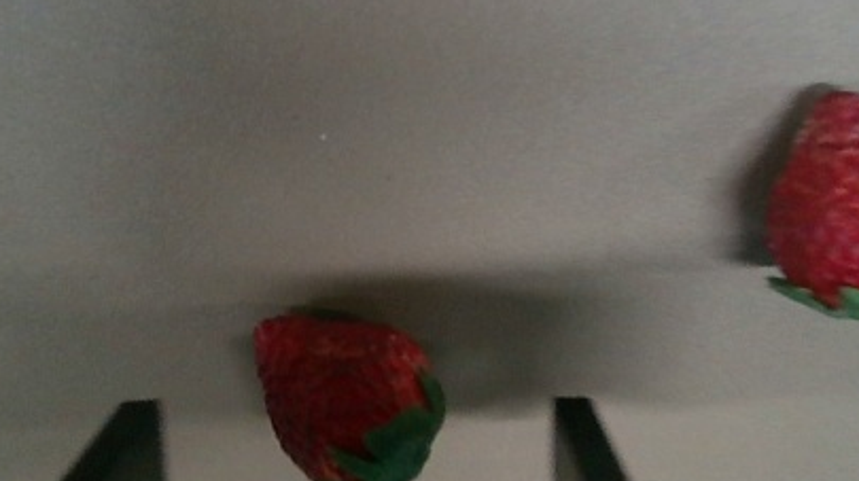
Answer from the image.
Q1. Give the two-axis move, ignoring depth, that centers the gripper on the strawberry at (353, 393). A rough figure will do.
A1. Left by 0 millimeters; up by 14 millimeters

